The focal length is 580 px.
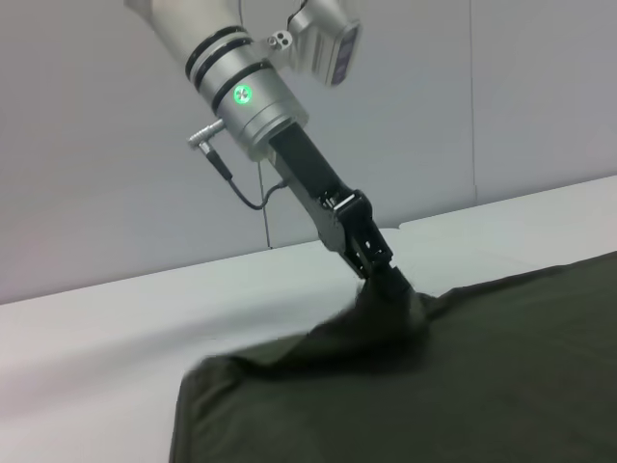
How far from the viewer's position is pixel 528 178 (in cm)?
106.5

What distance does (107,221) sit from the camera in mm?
770

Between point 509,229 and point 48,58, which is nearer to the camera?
point 48,58

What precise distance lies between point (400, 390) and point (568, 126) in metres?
0.823

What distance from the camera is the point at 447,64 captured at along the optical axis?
3.099 feet

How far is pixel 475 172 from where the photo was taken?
3.334 ft

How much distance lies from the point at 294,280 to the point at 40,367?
11.57 inches

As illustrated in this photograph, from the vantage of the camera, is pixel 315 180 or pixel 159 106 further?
pixel 159 106

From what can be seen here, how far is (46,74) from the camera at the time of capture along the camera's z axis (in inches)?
27.80

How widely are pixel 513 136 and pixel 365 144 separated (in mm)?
296

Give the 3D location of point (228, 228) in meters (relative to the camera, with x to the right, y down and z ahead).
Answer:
(-0.125, -0.007, 0.841)

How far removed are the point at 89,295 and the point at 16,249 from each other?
105 mm

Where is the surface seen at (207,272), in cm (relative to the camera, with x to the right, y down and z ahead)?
(-14.4, 5.3, 78.6)

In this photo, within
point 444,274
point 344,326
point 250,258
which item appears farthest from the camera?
point 250,258

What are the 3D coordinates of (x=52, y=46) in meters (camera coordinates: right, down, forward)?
(-0.312, -0.222, 0.703)

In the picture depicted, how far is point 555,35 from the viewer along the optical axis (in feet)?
3.332

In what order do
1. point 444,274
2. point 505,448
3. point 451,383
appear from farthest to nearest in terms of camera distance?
point 444,274 → point 451,383 → point 505,448

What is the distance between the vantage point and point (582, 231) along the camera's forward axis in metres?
0.786

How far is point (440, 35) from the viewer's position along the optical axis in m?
0.927

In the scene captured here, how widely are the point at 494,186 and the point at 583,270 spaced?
421mm

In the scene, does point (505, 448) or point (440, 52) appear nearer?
point (505, 448)

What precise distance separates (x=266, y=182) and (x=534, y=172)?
1.700 feet

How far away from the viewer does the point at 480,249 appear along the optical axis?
30.01 inches
